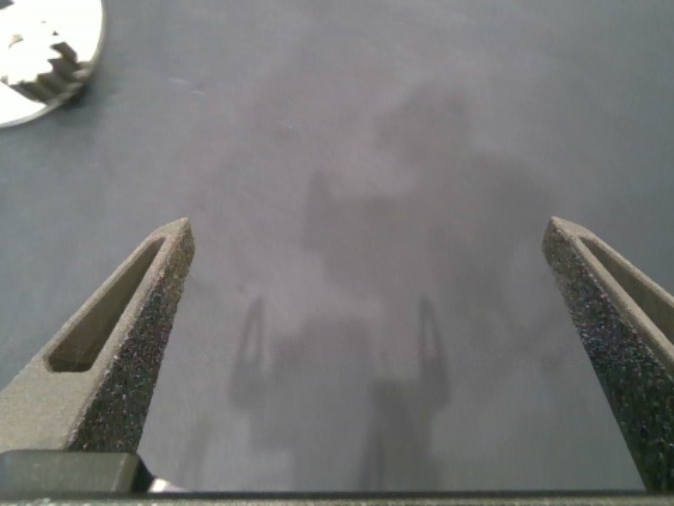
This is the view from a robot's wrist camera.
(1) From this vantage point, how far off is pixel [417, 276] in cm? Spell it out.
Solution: twenty-nine centimetres
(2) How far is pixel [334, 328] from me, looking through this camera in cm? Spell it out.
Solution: twenty-eight centimetres
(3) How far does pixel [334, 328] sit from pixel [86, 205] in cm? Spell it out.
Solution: eighteen centimetres
